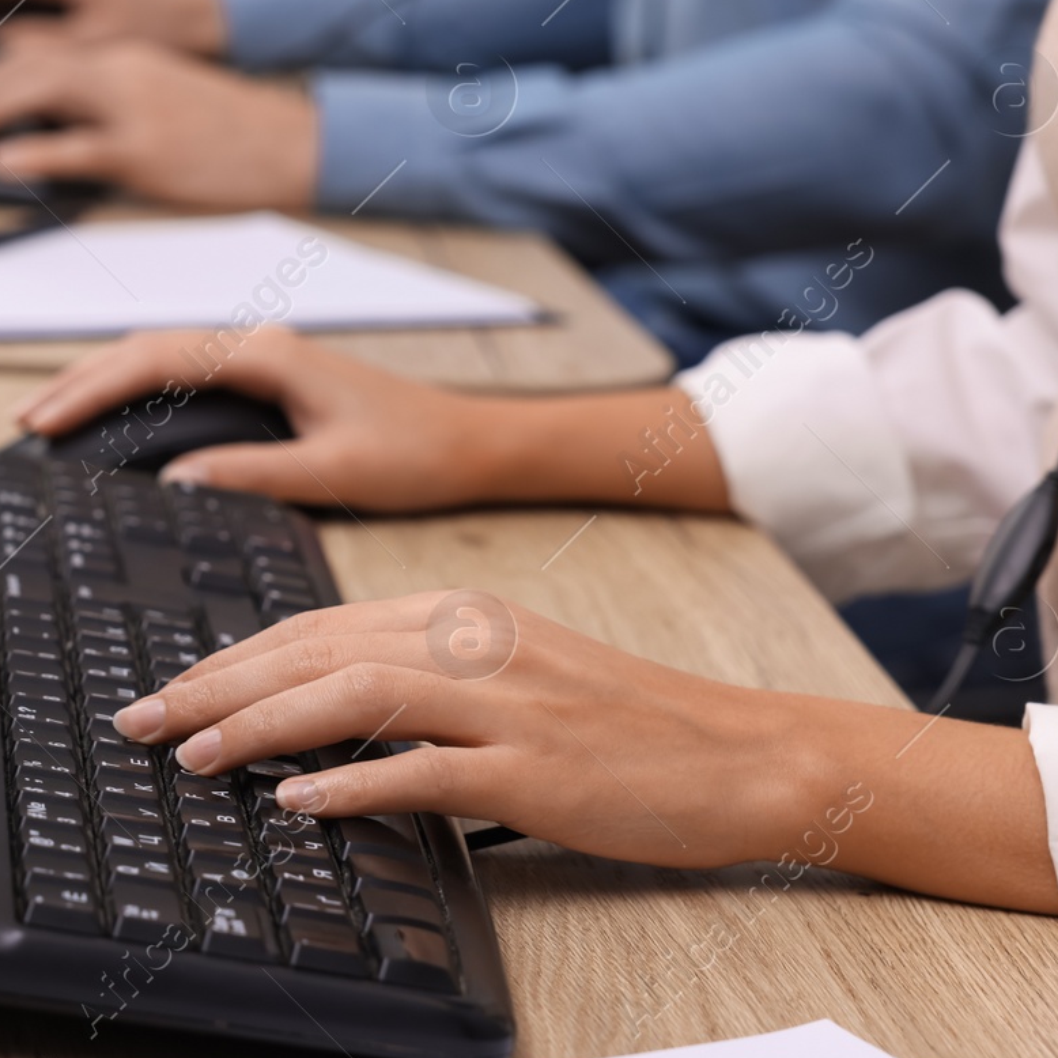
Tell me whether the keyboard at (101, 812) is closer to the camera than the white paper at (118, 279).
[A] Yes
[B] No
A

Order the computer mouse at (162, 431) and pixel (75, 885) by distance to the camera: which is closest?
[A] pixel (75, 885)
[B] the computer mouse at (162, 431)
A

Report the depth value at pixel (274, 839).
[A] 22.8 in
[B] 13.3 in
A

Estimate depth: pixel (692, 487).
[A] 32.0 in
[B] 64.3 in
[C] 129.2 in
A

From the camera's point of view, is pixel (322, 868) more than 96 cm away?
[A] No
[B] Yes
A

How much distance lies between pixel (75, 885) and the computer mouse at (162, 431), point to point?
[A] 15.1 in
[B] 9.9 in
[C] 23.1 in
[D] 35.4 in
B

